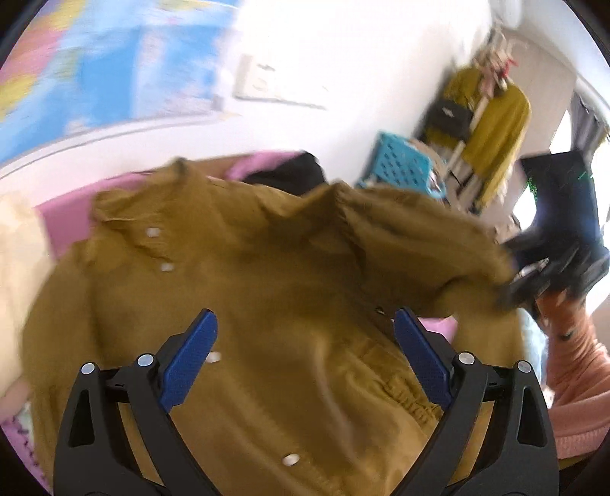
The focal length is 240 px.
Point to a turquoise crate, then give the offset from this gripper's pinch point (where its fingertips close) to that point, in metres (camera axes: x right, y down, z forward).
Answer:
(404,164), offset (0.342, -0.318, 0.589)

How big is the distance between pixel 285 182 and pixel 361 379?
372 mm

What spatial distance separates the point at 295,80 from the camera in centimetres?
38.7

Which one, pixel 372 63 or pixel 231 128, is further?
pixel 372 63

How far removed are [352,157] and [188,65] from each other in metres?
0.586

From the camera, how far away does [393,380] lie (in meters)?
0.228

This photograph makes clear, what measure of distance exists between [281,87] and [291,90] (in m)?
0.027

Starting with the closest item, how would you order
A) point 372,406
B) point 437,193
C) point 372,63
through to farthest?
1. point 372,406
2. point 372,63
3. point 437,193

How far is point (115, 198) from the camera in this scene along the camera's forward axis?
244 mm

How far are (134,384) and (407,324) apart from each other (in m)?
0.108

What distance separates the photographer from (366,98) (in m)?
0.559

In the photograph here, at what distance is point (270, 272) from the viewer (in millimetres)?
305

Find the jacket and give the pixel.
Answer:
[248, 305]

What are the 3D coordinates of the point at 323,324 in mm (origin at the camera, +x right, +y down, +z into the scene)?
(23, 91, 270)

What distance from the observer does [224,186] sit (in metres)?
0.341

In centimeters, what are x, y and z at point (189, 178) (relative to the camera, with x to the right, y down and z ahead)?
(-15.6, -9.4, 28.5)

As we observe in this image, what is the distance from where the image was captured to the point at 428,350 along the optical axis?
7.3cm

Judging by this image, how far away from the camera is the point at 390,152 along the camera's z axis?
0.742 meters

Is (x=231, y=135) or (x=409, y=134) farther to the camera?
(x=409, y=134)
